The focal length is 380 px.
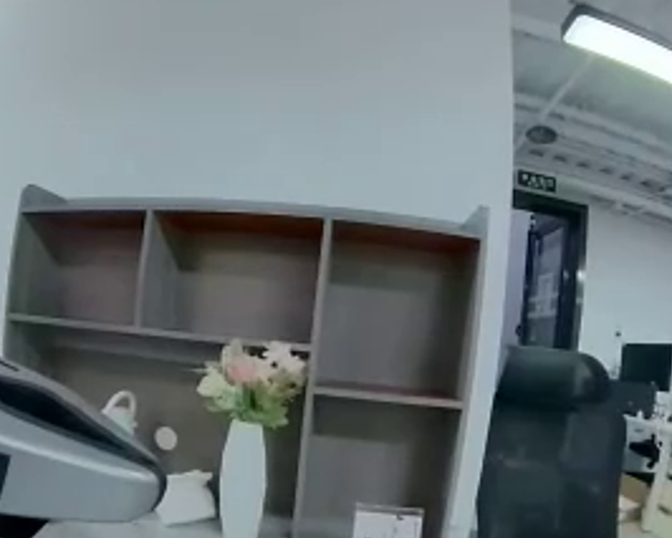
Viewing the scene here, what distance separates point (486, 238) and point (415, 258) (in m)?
0.154

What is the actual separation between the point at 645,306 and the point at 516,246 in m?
1.516

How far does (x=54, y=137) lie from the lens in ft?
2.671

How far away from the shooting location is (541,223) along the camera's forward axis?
3952 millimetres

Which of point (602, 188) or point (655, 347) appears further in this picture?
point (602, 188)

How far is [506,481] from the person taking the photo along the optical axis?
85.3 cm

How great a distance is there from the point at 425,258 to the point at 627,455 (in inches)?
151.75

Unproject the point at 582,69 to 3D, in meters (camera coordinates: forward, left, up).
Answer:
(2.009, -1.412, 1.240)

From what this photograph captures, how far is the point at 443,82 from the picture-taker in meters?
0.816

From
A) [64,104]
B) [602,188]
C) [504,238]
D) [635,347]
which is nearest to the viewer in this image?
[504,238]

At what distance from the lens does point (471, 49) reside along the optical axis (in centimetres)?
83.6

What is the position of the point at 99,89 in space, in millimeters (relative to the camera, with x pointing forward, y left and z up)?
(831, 552, 457)

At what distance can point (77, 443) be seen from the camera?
0.114 m

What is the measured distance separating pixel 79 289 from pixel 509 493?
116.6 centimetres

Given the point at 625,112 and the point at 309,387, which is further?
the point at 625,112

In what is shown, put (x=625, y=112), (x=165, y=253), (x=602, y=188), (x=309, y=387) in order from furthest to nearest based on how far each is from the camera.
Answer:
(x=602, y=188) > (x=625, y=112) > (x=165, y=253) > (x=309, y=387)

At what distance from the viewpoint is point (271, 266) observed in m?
0.734

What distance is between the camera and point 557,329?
3518 mm

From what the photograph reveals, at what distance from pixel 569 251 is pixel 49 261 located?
4.218 meters

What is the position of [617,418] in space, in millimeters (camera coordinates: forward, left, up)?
(919, -844, -395)

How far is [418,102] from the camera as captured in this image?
31.72 inches

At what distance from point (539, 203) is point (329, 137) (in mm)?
3693

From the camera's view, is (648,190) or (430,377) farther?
(648,190)
